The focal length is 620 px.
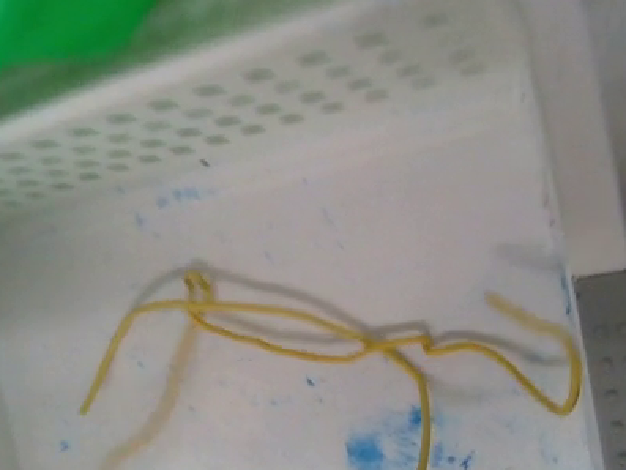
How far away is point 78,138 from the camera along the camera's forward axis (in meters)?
0.19

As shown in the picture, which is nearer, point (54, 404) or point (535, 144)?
point (535, 144)

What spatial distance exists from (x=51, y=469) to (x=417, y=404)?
0.615ft

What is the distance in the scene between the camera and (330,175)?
224 millimetres

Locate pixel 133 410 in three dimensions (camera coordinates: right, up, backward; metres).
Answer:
(-0.079, -0.077, -0.268)

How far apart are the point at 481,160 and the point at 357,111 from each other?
4.3 cm

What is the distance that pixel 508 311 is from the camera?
0.20m

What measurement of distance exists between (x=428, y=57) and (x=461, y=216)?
0.203ft

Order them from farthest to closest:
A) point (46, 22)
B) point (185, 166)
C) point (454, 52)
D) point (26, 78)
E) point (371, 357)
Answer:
point (26, 78) > point (185, 166) > point (371, 357) > point (46, 22) > point (454, 52)

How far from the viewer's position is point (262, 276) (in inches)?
9.36

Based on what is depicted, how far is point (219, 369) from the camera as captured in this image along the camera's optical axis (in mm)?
249

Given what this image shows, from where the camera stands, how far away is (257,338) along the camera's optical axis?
240 millimetres

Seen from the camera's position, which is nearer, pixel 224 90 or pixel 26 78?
pixel 224 90

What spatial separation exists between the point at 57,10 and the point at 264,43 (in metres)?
0.09

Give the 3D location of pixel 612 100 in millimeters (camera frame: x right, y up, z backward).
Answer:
(90, 41, -188)

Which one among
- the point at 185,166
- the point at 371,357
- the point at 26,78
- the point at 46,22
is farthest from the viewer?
the point at 26,78

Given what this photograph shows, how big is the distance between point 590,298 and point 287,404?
146 millimetres

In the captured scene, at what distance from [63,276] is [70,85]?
0.08 metres

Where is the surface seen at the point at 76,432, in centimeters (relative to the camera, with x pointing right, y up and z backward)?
(-11.0, -9.2, -28.3)

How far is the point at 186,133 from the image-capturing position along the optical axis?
204mm

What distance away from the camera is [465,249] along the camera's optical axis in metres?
0.21

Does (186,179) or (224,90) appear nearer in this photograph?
(224,90)

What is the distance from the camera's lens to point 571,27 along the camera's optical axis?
0.378 feet
